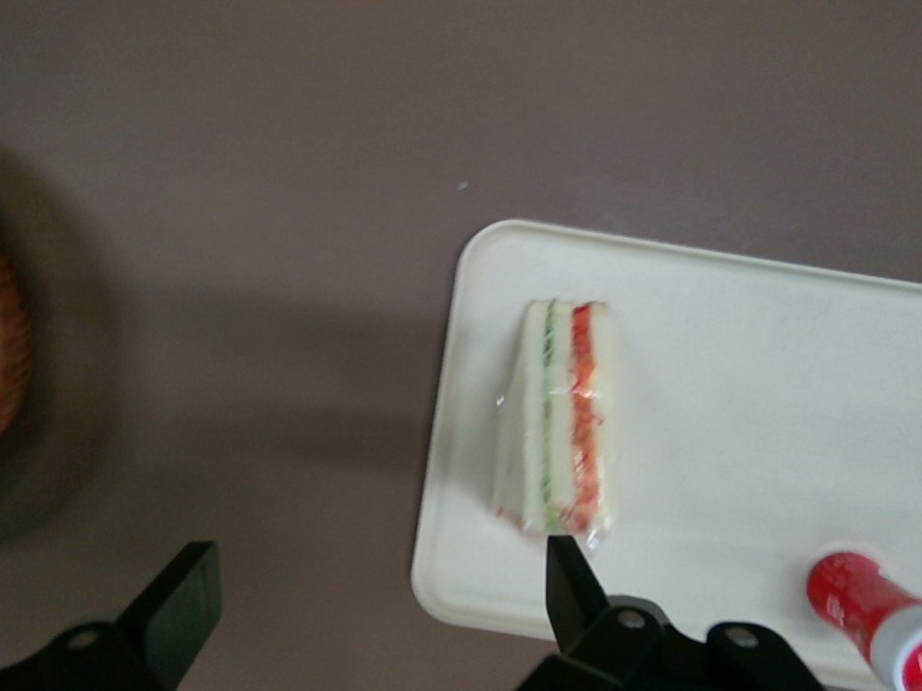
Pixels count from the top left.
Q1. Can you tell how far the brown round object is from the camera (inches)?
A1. 12.9 inches

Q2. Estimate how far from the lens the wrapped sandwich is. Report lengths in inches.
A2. 11.2 inches

